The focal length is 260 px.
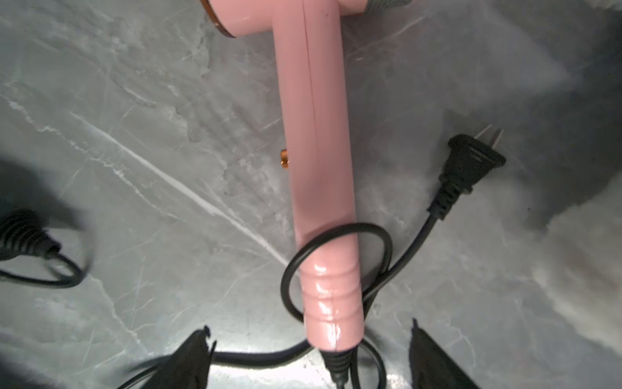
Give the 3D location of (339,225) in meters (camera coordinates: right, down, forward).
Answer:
(0.014, 0.014, 0.130)

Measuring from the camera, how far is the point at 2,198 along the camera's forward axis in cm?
18.4

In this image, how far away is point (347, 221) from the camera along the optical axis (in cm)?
13.2

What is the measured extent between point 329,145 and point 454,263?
0.356 feet

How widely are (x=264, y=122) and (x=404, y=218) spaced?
10.5cm

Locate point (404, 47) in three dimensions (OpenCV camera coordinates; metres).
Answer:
(0.056, -0.082, 0.161)

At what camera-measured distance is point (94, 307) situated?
0.184 m

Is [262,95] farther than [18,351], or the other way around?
[18,351]

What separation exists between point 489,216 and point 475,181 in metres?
0.029

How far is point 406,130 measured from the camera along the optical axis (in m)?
0.163

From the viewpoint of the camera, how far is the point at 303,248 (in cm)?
13.0

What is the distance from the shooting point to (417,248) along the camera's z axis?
0.511ft

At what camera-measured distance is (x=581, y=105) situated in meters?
0.156

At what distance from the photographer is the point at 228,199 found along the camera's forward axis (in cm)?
17.3

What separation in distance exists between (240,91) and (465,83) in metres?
0.136
